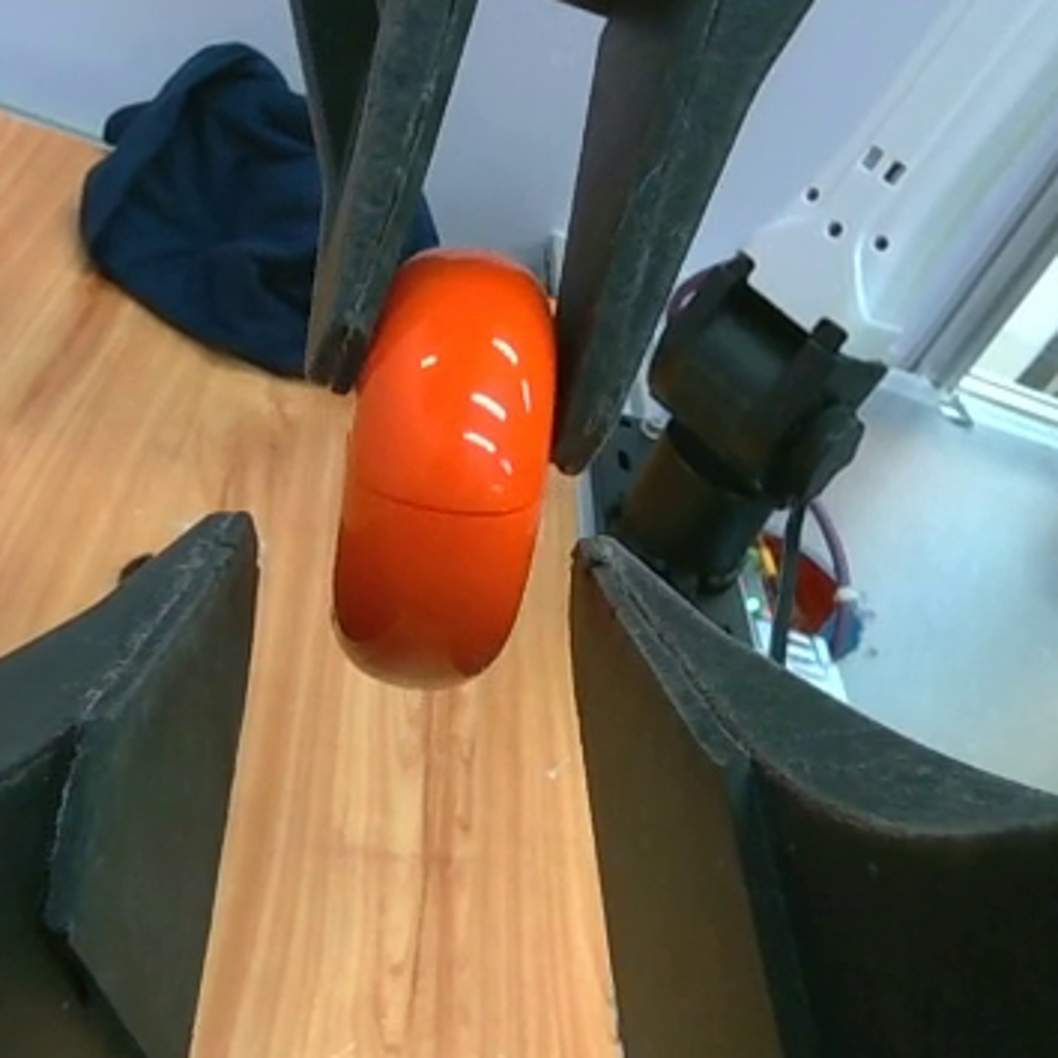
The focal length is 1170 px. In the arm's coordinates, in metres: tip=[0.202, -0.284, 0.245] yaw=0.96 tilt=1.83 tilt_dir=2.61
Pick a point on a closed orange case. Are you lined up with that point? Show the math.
Closed orange case: at (446, 458)
Where the gripper would land if it went straight down: (404, 547)
Offset right in the picture ≈ -0.006 m, after correcting for the viewing angle (in raw pixels, the point is right of the landing spot)
Offset up in the picture ≈ -0.026 m, after correcting for the viewing angle (in raw pixels, the point is above the landing spot)
Picture right, in the arm's axes = (cos(yaw), sin(yaw)) = (cos(0.96), sin(0.96)) = (0.574, 0.819)
Picture up, in the arm's axes = (-sin(yaw), cos(yaw)) = (-0.819, 0.574)
Move = offset right × picture right + offset up × picture up = -0.006 × (0.574, 0.819) + (-0.026) × (-0.819, 0.574) = (0.018, -0.020) m
New position = tip + move = (0.202, -0.284) + (0.018, -0.020) = (0.220, -0.304) m
Distance to move = √(0.018² + (-0.020)²) = 0.027 m
Lined up (within 0.02 m)? 0.027 ≥ 0.02, so no
